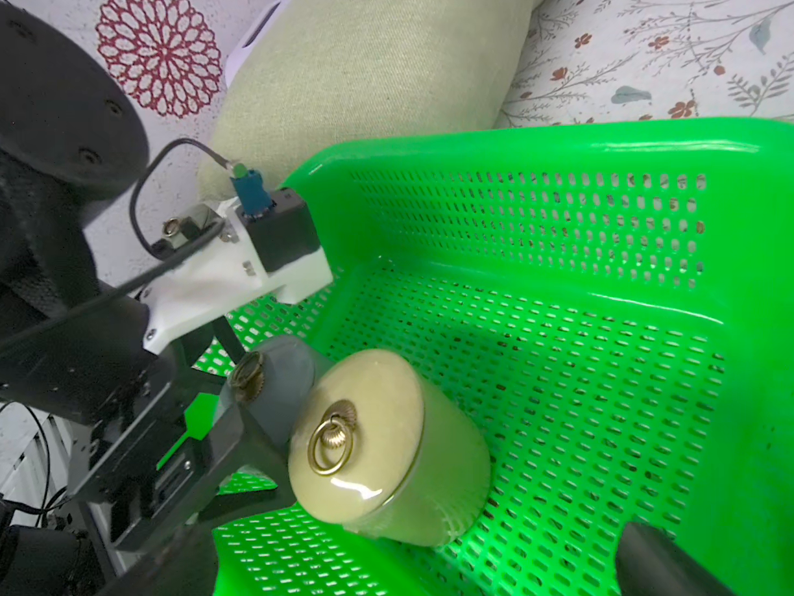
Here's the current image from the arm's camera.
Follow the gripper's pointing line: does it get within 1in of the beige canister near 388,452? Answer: No
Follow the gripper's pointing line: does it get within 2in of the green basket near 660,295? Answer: No
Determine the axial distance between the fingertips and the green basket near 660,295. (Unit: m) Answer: 0.160m
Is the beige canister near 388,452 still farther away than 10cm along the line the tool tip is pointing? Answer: No
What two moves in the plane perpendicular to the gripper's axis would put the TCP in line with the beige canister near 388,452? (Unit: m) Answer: 0.013m left, 0.050m down
